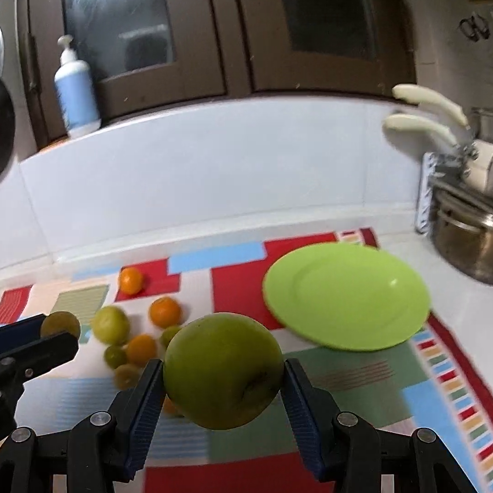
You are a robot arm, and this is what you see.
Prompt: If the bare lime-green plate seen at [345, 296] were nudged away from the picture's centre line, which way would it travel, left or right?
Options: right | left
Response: right

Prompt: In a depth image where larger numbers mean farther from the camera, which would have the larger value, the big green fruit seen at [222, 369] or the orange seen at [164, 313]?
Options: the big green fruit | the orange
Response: the orange

